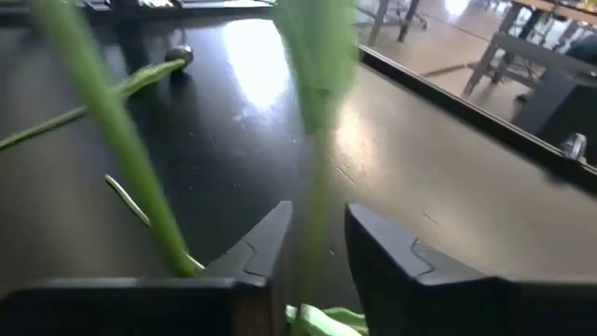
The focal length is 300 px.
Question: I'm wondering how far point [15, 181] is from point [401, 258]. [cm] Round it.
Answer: Approx. 34 cm.

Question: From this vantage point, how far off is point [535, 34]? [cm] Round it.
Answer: Approx. 268 cm.

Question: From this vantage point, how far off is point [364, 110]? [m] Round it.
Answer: Approx. 0.48 m.

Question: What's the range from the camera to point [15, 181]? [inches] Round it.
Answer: Approx. 11 in.

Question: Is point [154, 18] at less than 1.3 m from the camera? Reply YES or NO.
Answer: YES.

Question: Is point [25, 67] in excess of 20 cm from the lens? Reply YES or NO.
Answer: YES.

